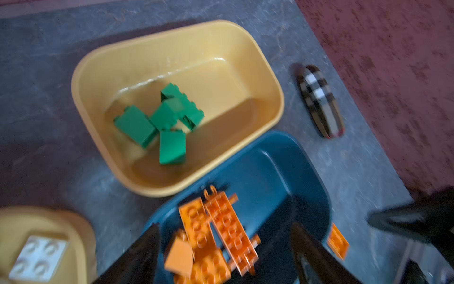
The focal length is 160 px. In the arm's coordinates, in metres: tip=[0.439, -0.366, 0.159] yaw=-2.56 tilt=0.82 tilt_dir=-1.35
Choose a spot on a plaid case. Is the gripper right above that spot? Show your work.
Plaid case: at (319, 100)
Spot straight below the gripper: (191, 208)
Offset right in the image: about 0.246 m
Offset up in the image: about 0.185 m
Image right, in the arm's axes = (cos(yaw), sin(yaw)) = (cos(-2.56), sin(-2.56)) = (-0.836, -0.549)
Image up, in the arm's axes = (-sin(yaw), cos(yaw)) = (0.549, -0.836)
Move = offset right * image right + offset up * image up = 0.246 * (-0.836, -0.549) + 0.185 * (0.549, -0.836) = (-0.104, -0.290) m
New position = tip + move = (0.439, -0.366) + (-0.104, -0.290) = (0.335, -0.656) m
Length of the move = sqrt((-0.104)^2 + (-0.290)^2) = 0.308 m
Lined up (within 0.02 m)? 0.308 >= 0.02, so no
